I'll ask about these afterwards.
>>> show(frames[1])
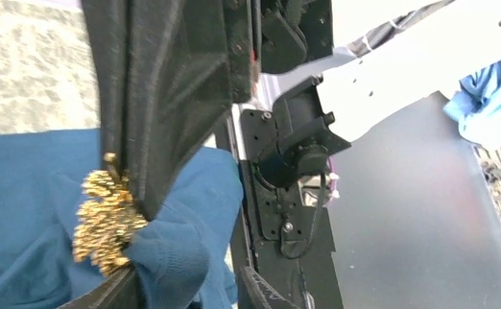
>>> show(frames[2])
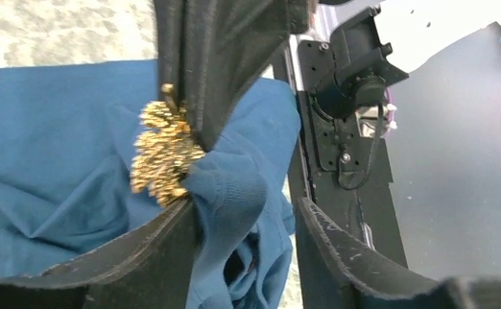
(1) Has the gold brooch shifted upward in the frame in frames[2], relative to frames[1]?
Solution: Yes.
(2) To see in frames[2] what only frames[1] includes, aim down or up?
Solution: Up.
